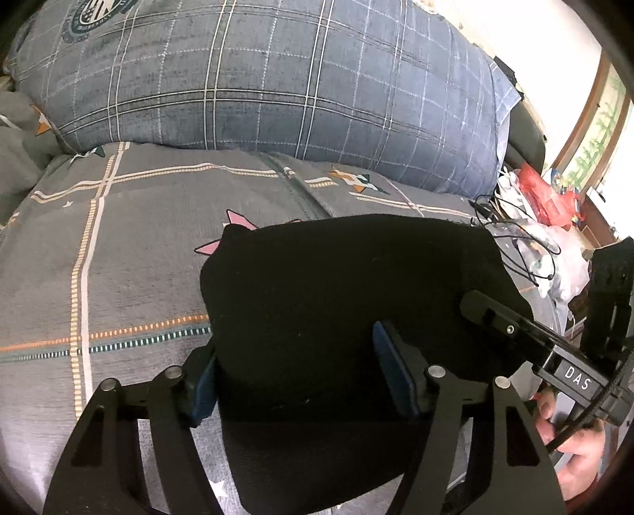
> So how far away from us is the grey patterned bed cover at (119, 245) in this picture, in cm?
16
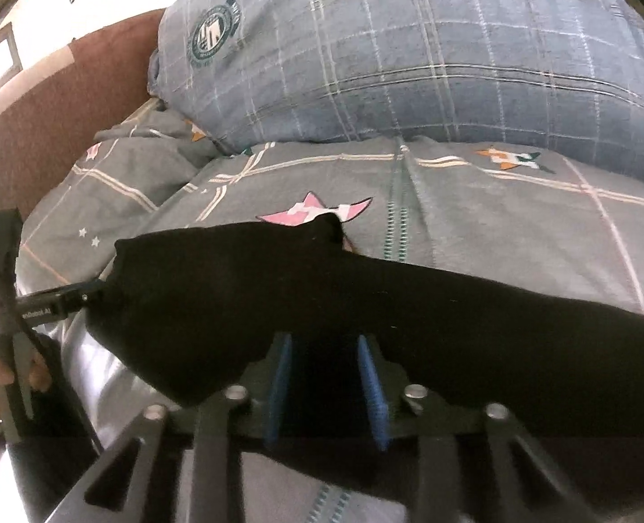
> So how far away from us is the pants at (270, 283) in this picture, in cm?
16
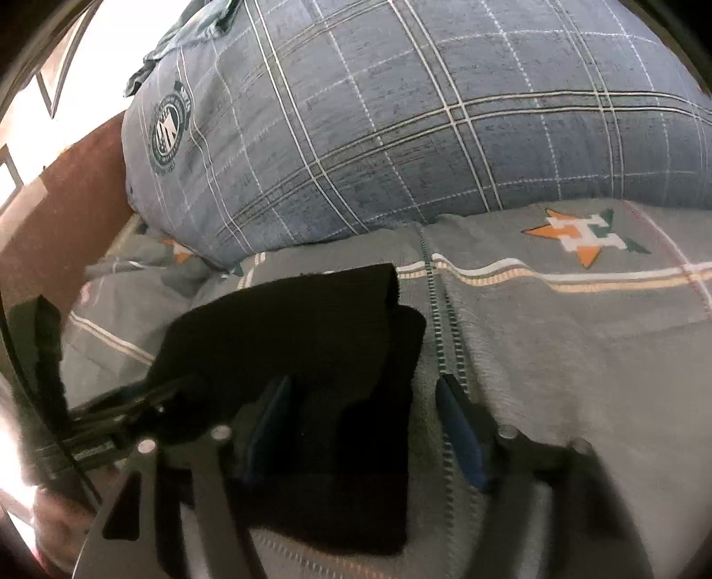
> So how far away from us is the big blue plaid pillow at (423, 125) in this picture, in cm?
21
